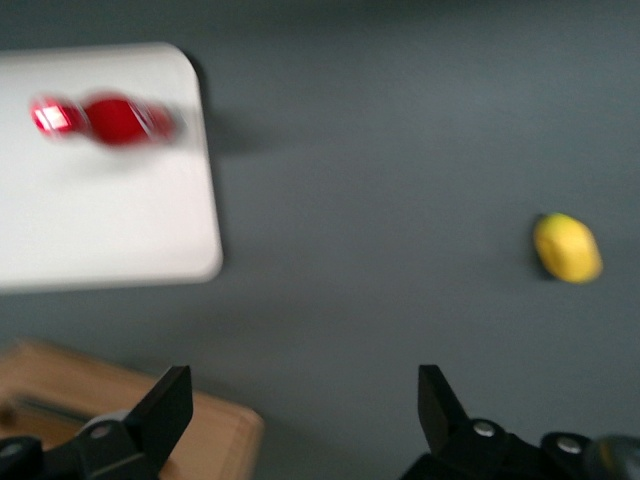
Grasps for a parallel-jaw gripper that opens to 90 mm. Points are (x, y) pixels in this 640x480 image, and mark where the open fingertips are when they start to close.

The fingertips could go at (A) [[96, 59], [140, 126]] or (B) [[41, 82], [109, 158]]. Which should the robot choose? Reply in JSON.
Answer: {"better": "B", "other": "misses"}

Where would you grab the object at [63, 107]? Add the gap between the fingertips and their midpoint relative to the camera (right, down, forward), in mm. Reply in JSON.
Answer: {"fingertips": [[92, 89], [96, 151]], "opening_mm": 47, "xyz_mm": [-182, -94, 301]}

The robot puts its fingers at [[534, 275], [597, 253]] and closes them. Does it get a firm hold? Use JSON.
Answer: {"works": true}

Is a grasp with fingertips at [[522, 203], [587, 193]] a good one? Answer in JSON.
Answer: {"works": false, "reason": "misses"}

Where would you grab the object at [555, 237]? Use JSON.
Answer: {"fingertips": [[530, 266], [594, 232]]}

